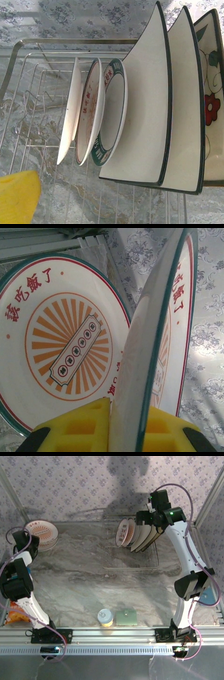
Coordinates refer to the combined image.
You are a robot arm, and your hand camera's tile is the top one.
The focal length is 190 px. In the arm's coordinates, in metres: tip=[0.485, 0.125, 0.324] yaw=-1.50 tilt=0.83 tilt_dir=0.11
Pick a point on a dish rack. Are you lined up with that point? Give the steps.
Dish rack: at (72, 40)
Going straight down, the gripper lands at: (139, 182)
Gap right in the picture ≈ -0.117 m
Gap up in the picture ≈ 0.249 m
Picture right, in the arm's axes = (cos(yaw), sin(yaw)) = (cos(-1.50), sin(-1.50)) = (0.071, -0.997)
Picture up, in the arm's axes = (-sin(yaw), cos(yaw)) = (0.997, 0.071)
Move = gap right × picture right + gap up × picture up = -0.117 × (0.071, -0.997) + 0.249 × (0.997, 0.071) = (0.240, 0.134) m
Goal = tip + move = (0.485, 0.125) + (0.240, 0.134) = (0.725, 0.259) m
Distance to move = √(0.240² + 0.134²) = 0.275 m
Lined up (within 0.02 m)? 0.275 ≥ 0.02, so no
